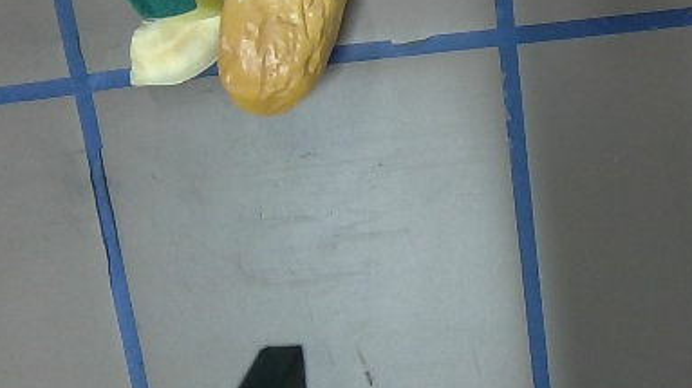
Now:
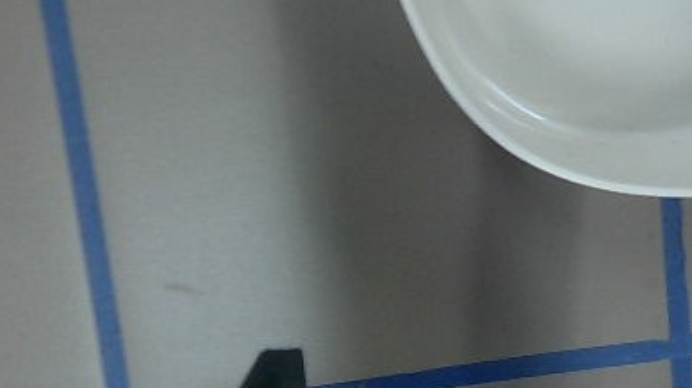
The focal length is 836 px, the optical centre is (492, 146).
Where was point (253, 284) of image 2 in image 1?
out of view
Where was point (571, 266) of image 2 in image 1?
out of view
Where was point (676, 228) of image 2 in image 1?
out of view
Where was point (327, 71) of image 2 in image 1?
out of view
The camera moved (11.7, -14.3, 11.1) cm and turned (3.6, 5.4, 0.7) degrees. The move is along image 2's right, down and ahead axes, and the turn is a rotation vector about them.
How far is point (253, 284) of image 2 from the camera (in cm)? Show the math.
In image 1: out of view, so can't triangulate
Depth: about 33.5 cm
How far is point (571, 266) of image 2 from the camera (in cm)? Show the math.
In image 1: out of view, so can't triangulate
Depth: about 34.7 cm
